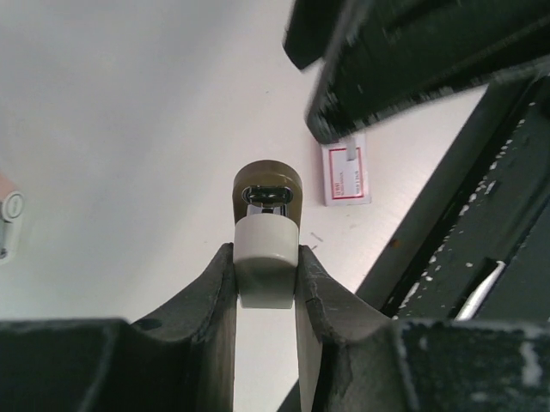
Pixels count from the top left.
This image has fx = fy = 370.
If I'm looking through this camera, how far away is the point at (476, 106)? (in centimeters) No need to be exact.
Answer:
34
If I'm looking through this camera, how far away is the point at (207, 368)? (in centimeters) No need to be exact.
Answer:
7
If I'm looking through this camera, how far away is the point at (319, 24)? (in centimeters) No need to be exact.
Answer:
14
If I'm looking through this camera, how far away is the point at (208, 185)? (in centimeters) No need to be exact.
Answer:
32
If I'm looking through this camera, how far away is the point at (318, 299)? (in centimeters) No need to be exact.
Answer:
9
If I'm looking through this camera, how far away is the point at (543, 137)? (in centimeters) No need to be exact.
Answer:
33
